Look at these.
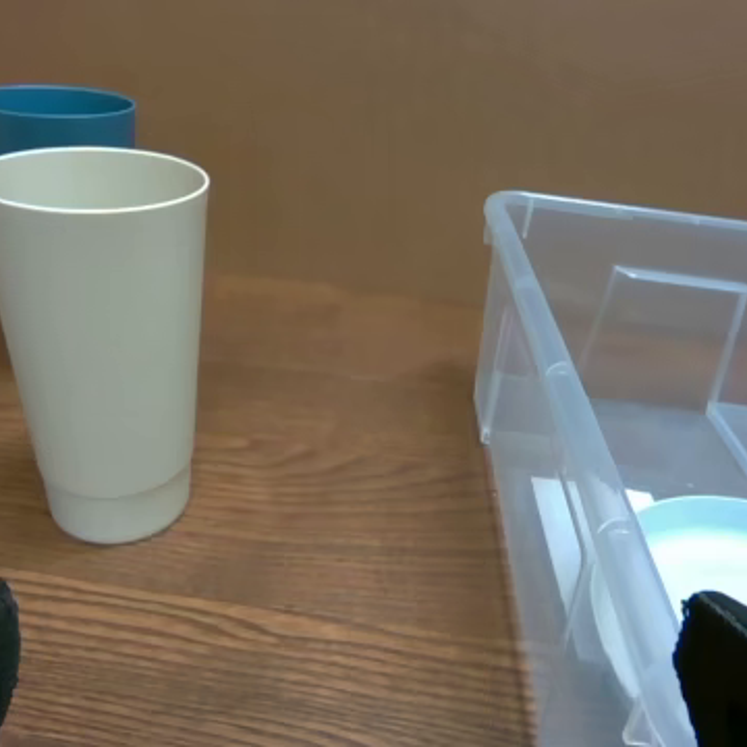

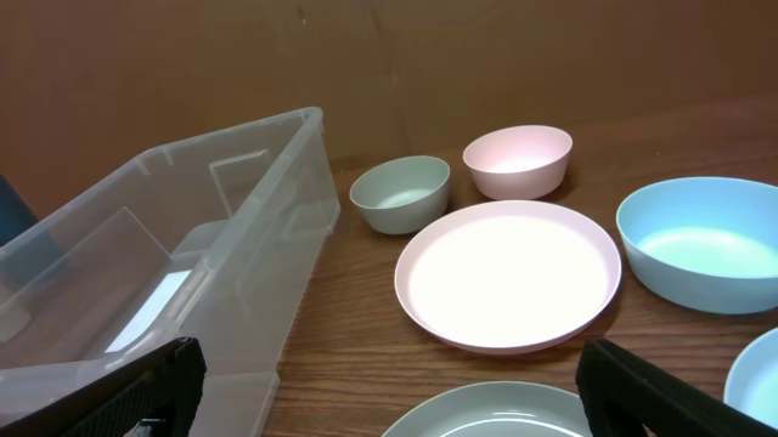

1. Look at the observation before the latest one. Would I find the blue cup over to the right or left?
Left
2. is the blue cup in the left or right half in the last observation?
Right
